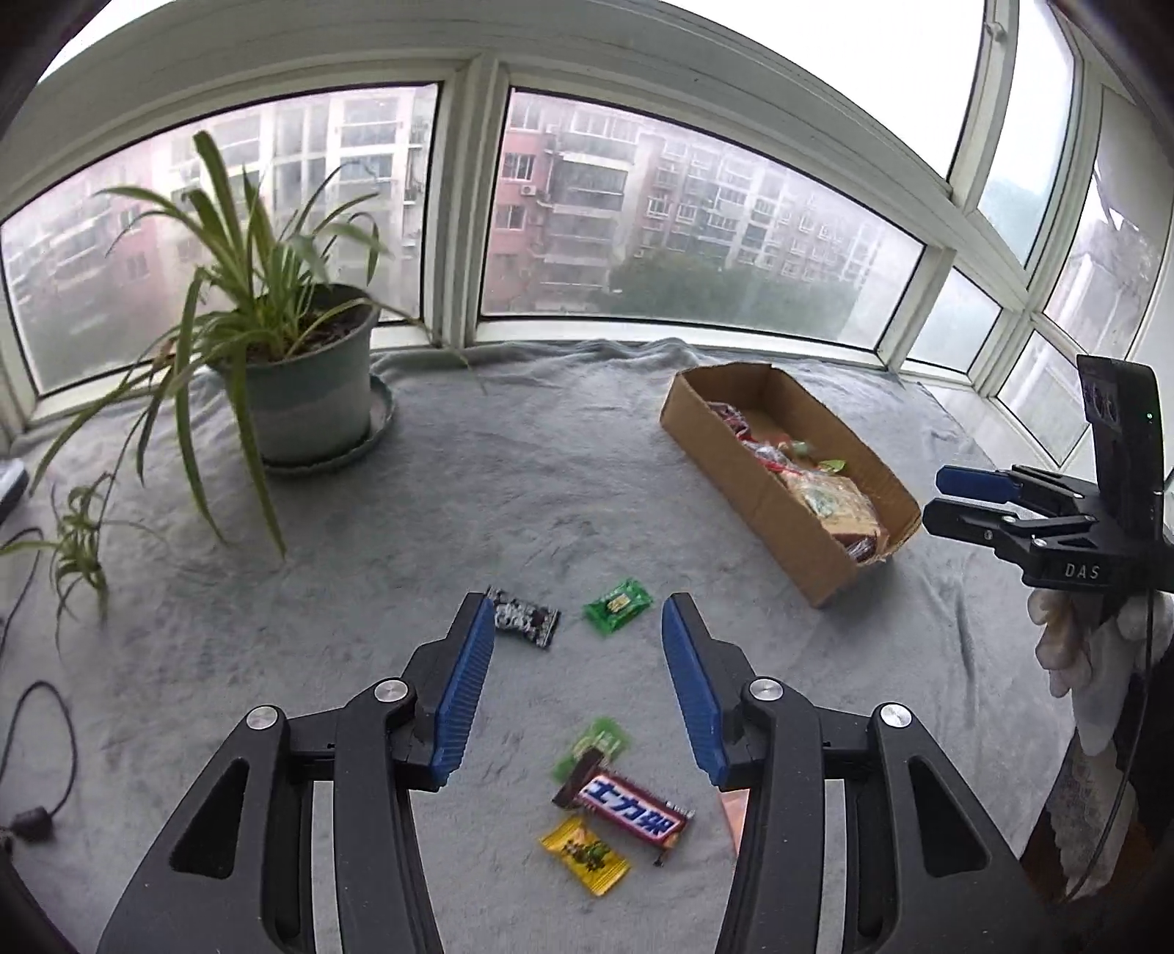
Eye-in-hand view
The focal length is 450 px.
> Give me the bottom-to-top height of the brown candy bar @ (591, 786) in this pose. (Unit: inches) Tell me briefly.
It's 0.8 in tall.
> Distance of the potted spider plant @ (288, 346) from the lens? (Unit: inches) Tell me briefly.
Roughly 11.2 in from the viewpoint.
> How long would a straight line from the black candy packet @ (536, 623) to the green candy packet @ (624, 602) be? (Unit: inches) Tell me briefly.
Estimated: 2.5 in.
